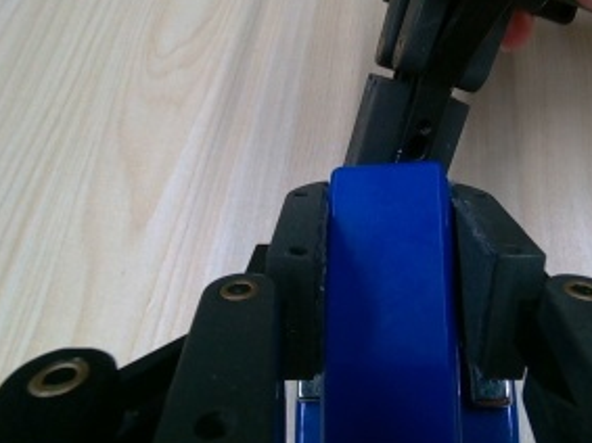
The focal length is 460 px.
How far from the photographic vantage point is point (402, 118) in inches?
3.99

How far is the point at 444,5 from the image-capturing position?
0.084 metres

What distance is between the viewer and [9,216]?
197 millimetres

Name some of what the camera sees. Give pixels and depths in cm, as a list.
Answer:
- blue stapler (388, 316): 7.2 cm

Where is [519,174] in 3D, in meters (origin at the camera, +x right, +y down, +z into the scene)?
(0.074, -0.016, 0.141)

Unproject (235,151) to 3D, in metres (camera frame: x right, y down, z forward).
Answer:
(-0.023, -0.027, 0.179)

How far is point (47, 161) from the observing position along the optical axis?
0.673 feet

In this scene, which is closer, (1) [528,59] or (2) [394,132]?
(2) [394,132]

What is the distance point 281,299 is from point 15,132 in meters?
0.199

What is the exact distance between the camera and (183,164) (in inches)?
7.21

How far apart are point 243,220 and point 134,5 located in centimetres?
14.5

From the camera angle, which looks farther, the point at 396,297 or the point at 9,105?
the point at 9,105

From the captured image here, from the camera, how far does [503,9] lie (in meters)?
0.079

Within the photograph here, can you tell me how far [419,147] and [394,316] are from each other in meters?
0.047

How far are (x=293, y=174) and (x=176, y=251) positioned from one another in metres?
0.049

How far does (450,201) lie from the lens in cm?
8.0

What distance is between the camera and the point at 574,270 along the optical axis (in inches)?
4.87

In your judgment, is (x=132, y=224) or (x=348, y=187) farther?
(x=132, y=224)
